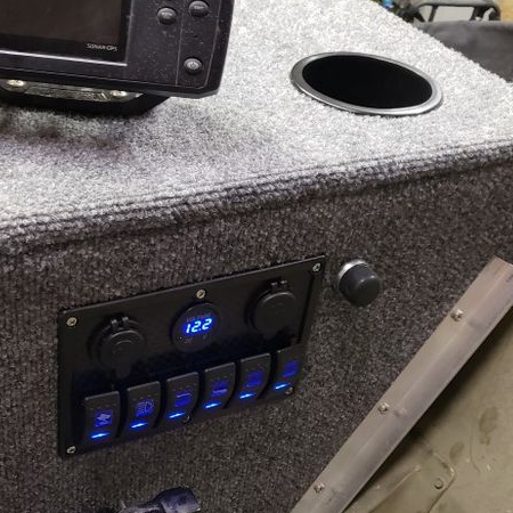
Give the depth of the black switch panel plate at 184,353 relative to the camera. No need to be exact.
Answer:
76 cm
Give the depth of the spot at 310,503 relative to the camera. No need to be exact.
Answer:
93 cm
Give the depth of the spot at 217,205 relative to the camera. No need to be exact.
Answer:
69 cm
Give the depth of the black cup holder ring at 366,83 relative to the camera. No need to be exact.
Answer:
86 cm
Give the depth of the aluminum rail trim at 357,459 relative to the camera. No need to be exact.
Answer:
90 cm
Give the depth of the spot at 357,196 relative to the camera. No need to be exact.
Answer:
74 cm
